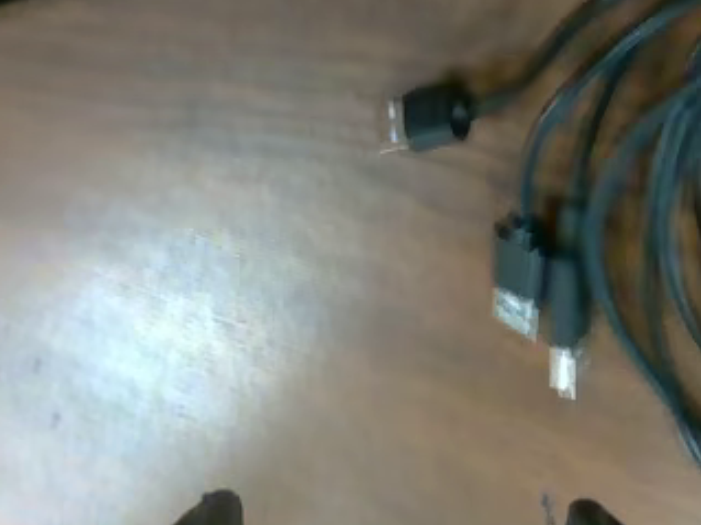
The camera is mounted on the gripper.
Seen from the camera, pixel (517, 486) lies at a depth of 8.2 in.
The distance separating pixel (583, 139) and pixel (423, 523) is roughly 5.3 in.
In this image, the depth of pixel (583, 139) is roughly 6.5 in.
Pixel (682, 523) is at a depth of 7.3 in.
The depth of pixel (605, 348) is 7.1 in.
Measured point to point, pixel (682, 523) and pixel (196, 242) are 6.7 in apart.
